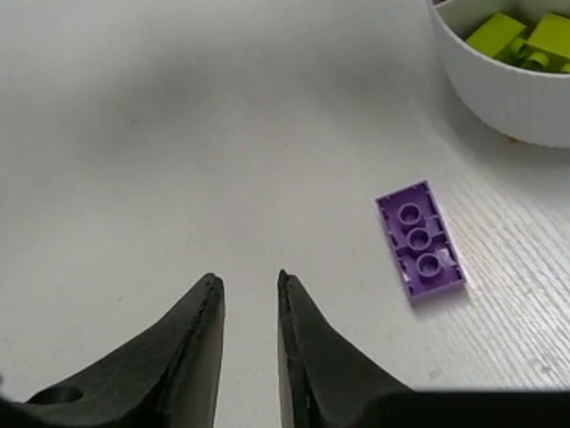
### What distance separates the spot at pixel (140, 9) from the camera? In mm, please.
approx. 522 mm

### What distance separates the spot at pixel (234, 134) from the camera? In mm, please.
approx. 434 mm

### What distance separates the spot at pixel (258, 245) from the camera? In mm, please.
approx. 393 mm

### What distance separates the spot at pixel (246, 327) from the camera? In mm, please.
approx. 374 mm

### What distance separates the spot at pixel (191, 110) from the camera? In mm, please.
approx. 457 mm

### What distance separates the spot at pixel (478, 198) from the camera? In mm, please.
approx. 351 mm

